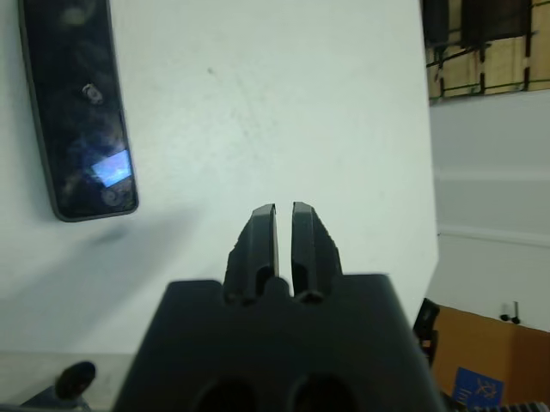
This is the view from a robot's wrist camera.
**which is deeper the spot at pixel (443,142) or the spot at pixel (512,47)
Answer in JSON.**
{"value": "spot at pixel (443,142)"}

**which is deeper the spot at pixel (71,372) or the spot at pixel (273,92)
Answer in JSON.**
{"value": "spot at pixel (273,92)"}

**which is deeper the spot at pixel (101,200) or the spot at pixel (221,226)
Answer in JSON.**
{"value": "spot at pixel (221,226)"}

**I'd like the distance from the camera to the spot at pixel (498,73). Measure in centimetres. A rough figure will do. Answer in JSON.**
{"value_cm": 186}

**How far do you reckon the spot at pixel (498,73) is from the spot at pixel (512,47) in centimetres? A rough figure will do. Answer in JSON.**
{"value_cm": 18}

